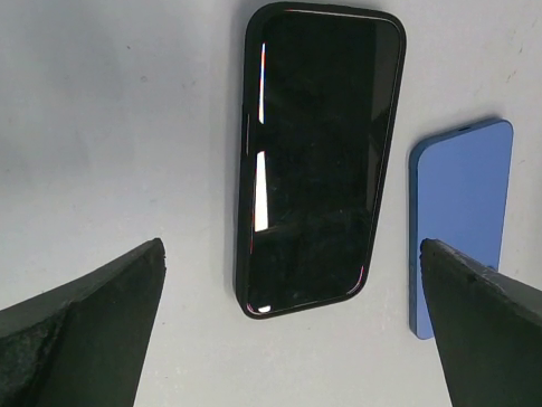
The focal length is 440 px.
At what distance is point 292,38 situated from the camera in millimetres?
179

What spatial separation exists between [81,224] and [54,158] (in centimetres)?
3.0

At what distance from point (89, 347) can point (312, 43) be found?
0.468ft

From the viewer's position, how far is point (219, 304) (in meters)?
0.23

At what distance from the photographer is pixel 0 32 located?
5.94 inches

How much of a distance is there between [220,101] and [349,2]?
0.07 meters

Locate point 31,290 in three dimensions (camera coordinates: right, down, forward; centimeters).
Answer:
(-10.1, 3.7, 19.0)

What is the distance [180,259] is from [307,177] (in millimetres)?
72

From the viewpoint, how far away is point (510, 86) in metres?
0.25

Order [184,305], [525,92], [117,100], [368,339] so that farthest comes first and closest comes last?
[368,339]
[525,92]
[184,305]
[117,100]

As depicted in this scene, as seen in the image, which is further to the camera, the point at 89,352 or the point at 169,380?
the point at 169,380

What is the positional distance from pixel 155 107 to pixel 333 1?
0.293 ft

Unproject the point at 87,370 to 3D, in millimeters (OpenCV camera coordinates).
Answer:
(-40, 37, 99)

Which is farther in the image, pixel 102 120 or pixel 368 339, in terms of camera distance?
pixel 368 339

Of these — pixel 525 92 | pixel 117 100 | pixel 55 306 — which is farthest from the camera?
pixel 525 92

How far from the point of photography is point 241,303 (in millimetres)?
224

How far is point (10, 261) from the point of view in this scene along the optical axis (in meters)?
0.18

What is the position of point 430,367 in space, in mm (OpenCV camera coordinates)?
(123, 125, 327)

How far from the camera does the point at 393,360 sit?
306mm

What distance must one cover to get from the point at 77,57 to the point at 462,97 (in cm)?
19.1

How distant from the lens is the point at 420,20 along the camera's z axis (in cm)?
20.7

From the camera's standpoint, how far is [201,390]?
24.9cm

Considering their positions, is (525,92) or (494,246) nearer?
(525,92)
